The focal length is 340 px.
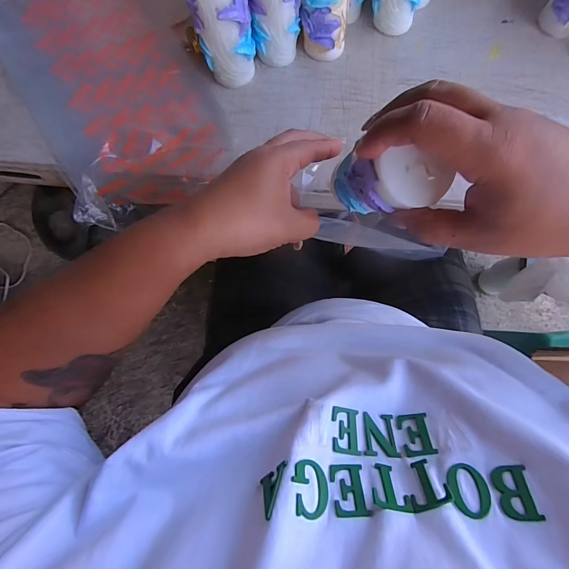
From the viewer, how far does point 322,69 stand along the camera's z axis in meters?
0.37

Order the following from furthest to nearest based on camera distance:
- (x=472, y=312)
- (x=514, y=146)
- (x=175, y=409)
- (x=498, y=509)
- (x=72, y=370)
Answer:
1. (x=472, y=312)
2. (x=72, y=370)
3. (x=175, y=409)
4. (x=498, y=509)
5. (x=514, y=146)

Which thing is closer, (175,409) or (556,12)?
(175,409)

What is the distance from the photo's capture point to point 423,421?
0.627 feet

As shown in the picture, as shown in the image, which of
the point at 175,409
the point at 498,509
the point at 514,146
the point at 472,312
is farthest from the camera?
the point at 472,312

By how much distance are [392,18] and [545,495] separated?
0.44 m

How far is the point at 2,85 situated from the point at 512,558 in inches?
22.97

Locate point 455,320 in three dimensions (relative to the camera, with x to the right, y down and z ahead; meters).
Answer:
(0.227, 0.046, 0.432)

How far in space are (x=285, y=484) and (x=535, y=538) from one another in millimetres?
108

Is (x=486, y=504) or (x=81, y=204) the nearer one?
(x=486, y=504)

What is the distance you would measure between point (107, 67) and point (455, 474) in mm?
486

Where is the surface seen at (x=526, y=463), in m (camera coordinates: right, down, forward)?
(0.118, 0.086, 0.162)

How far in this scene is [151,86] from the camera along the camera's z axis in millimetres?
373

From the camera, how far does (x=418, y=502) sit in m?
0.16

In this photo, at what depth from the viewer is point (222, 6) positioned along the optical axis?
0.927ft

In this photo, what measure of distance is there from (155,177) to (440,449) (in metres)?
0.32

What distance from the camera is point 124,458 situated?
181 mm

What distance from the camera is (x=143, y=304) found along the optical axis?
243 millimetres

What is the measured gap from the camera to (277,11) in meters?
0.30

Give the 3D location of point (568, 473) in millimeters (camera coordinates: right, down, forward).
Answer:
(128, 84, 149)

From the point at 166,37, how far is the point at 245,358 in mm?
380

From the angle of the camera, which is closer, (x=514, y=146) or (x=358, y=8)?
(x=514, y=146)

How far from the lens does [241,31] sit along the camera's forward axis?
314mm
